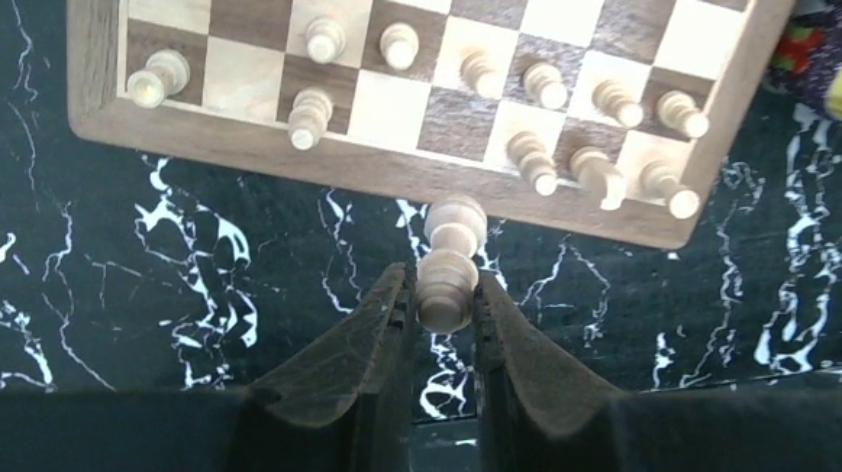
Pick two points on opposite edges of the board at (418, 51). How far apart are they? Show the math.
Actual span ≈ 29.2 cm
Opposite edges: (70, 51), (770, 51)
Span in the image = 770 − 70 = 700 px
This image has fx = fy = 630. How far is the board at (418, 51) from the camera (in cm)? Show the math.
Distance from the camera = focal length × actual span ÷ span in the image = 630 × 29.2 ÷ 700 = 26.3 cm
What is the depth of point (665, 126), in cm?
28.4
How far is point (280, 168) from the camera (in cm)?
27.6
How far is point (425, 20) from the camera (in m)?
0.254
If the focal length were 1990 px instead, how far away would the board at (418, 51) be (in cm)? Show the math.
Distance from the camera = focal length × actual span ÷ span in the image = 1990 × 29.2 ÷ 700 = 83.0 cm
